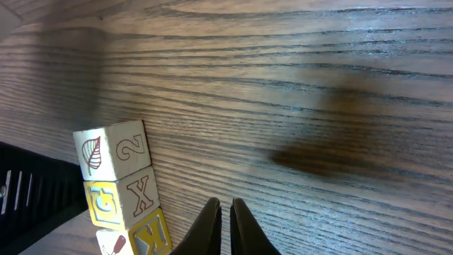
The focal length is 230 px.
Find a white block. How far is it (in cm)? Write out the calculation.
Location: (110, 145)
Edge pixels: (107, 126), (118, 179)
Size in the image = sqrt((118 - 107)^2 + (179 - 126)^2) = 54 px
Real size: about 3.0 cm
Depth = focal length * real size / size in the image = 230 * 3.0 / 54 = 12.8 cm
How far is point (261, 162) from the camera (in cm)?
11.9
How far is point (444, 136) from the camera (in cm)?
8.5
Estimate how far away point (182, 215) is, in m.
0.149
